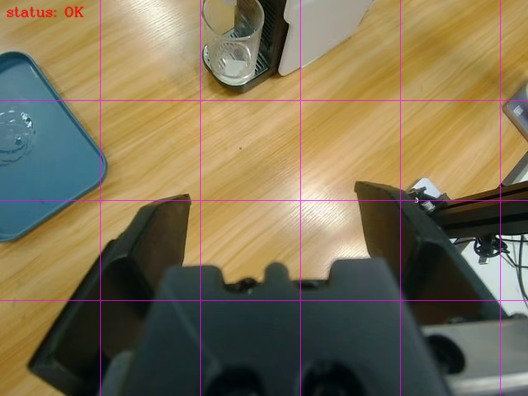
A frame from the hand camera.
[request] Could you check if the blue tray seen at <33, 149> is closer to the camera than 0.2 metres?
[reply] no
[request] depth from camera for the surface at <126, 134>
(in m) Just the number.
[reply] 0.341
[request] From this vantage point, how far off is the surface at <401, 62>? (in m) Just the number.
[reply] 0.444
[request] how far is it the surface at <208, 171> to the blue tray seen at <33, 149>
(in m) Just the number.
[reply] 0.228
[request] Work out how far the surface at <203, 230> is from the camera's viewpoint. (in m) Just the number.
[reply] 0.338
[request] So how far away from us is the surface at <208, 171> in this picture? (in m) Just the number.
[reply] 0.353
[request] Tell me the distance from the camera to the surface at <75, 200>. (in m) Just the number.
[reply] 0.314
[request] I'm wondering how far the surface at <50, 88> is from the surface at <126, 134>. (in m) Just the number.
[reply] 0.120
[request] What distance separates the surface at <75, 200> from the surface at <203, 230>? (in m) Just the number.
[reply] 0.166
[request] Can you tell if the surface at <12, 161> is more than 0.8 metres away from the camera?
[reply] no
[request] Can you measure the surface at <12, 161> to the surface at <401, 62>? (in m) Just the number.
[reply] 0.628
